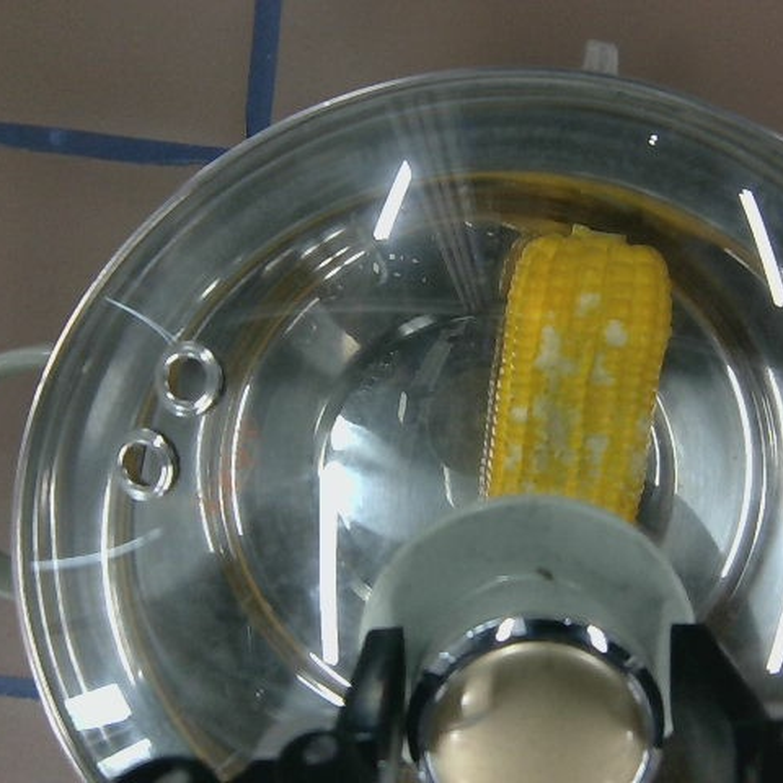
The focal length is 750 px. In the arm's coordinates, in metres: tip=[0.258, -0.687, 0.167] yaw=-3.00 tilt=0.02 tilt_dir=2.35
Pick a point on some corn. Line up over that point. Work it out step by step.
Corn: pixel (586, 330)
Spot straight below the gripper: (537, 669)
Gap right in the picture ~ 0.020 m
Gap up in the picture ~ 0.069 m
Picture right, in the arm's axes = (cos(yaw), sin(yaw)) = (cos(-3.00), sin(-3.00)) = (-0.990, -0.141)
Picture up, in the arm's axes = (-sin(yaw), cos(yaw)) = (0.141, -0.990)
Move = gap right * picture right + gap up * picture up = 0.020 * (-0.990, -0.141) + 0.069 * (0.141, -0.990) = (-0.010, -0.071) m
New position = tip + move = (0.258, -0.687) + (-0.010, -0.071) = (0.248, -0.758) m
Length of the move = sqrt((-0.010)**2 + (-0.071)**2) = 0.072 m
Lined up before moving (within 0.02 m)? 0.072 >= 0.02, so no
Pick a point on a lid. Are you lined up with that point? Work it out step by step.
Lid: pixel (260, 408)
Spot straight below the gripper: (537, 669)
Gap right in the picture ~ -0.084 m
Gap up in the picture ~ 0.044 m
Picture right, in the arm's axes = (cos(yaw), sin(yaw)) = (cos(-3.00), sin(-3.00)) = (-0.990, -0.141)
Picture up, in the arm's axes = (-sin(yaw), cos(yaw)) = (0.141, -0.990)
Move = gap right * picture right + gap up * picture up = -0.084 * (-0.990, -0.141) + 0.044 * (0.141, -0.990) = (0.089, -0.032) m
New position = tip + move = (0.258, -0.687) + (0.089, -0.032) = (0.347, -0.719) m
Length of the move = sqrt(0.089**2 + (-0.032)**2) = 0.095 m
Lined up (within 0.02 m)? 0.095 >= 0.02, so no
